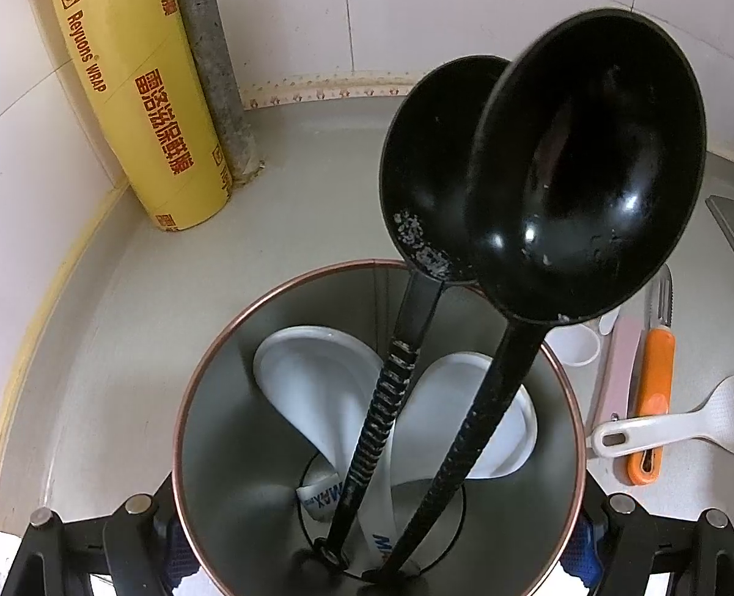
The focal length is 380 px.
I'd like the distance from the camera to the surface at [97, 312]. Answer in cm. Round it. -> 26cm.
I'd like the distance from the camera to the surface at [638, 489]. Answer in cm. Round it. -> 16cm.
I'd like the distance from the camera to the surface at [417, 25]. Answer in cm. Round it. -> 31cm.
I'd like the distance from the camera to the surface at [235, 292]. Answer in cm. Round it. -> 27cm.
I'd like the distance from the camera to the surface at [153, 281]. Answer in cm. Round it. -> 28cm.
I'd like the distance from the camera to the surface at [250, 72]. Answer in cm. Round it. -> 36cm.
